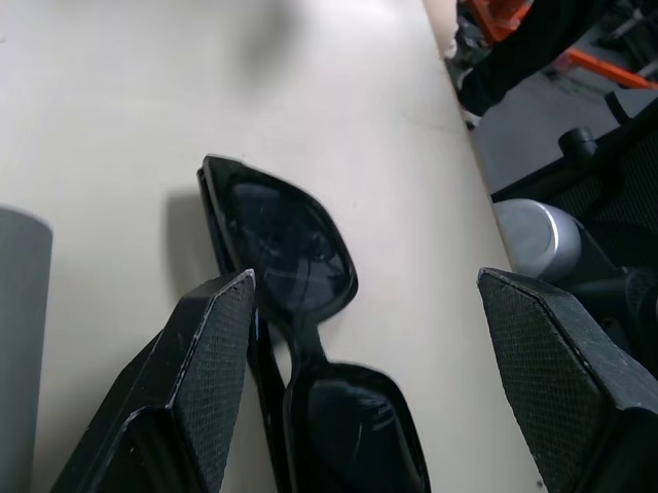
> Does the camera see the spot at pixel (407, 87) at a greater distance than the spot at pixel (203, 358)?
yes
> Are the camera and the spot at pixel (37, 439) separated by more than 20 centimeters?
no
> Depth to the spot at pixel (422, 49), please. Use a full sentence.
The spot at pixel (422, 49) is at a depth of 24.5 centimeters.
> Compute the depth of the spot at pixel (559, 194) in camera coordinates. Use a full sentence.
The camera is separated from the spot at pixel (559, 194) by 57.3 centimeters.
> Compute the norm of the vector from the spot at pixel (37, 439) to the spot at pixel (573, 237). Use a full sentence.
From the spot at pixel (37, 439) to the spot at pixel (573, 237) it is 39.2 centimeters.
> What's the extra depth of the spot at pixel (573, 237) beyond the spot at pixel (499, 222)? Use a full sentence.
Along the depth axis, the spot at pixel (573, 237) lies beyond the spot at pixel (499, 222) by 15.6 centimeters.
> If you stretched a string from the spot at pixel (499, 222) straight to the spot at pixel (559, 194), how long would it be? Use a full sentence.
The estimated distance from the spot at pixel (559, 194) to the spot at pixel (499, 222) is 45.0 centimeters.
